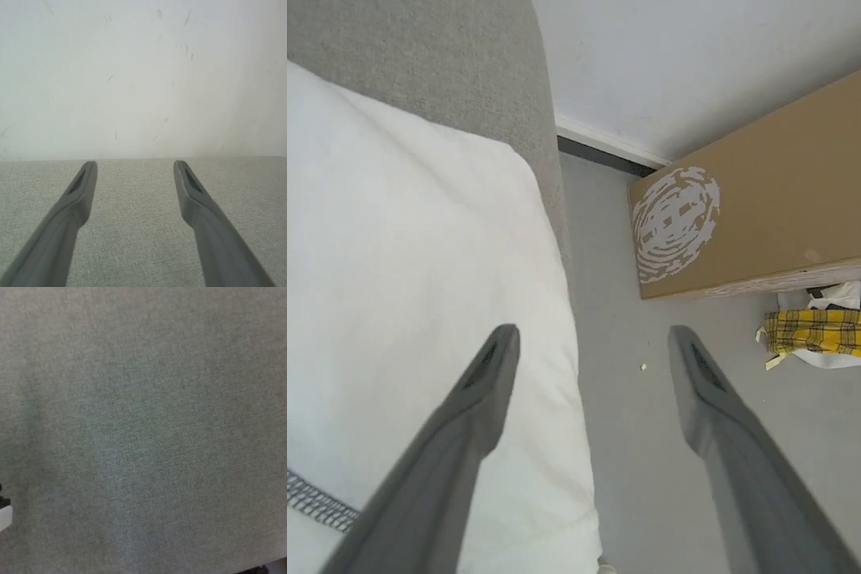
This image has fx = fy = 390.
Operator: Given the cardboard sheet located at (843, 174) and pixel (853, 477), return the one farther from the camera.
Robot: Pixel (853, 477).
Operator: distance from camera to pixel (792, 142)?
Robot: ~49.6 centimetres.
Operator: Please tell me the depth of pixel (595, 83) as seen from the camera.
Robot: ~55.1 centimetres.
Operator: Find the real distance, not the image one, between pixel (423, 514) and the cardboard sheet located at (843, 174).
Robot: ~53.0 centimetres.
